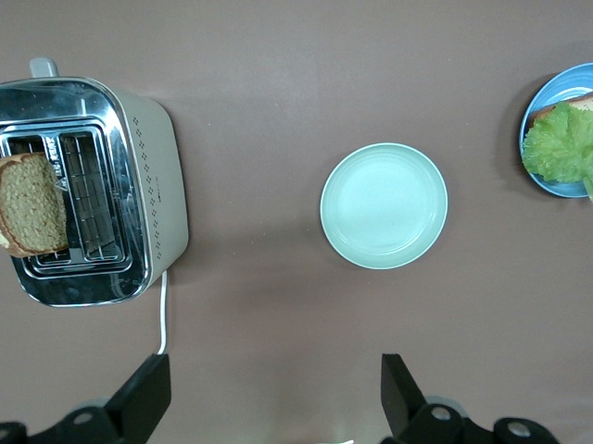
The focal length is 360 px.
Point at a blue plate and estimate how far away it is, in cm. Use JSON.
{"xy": [560, 86], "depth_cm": 53.9}
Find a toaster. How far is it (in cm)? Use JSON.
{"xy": [88, 191], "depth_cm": 39.9}
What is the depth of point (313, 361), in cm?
63.1
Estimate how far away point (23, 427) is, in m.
0.099
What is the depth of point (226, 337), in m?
0.616
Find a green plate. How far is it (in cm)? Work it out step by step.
Position in the image: (384, 206)
Edges: (320, 206), (447, 206)
Size in the image = 447 − 320 = 127 px
Physical size ≈ 20.1 cm
Distance from the camera = focal length × physical size ÷ size in the image = 360 × 20.1 ÷ 127 = 57.0 cm
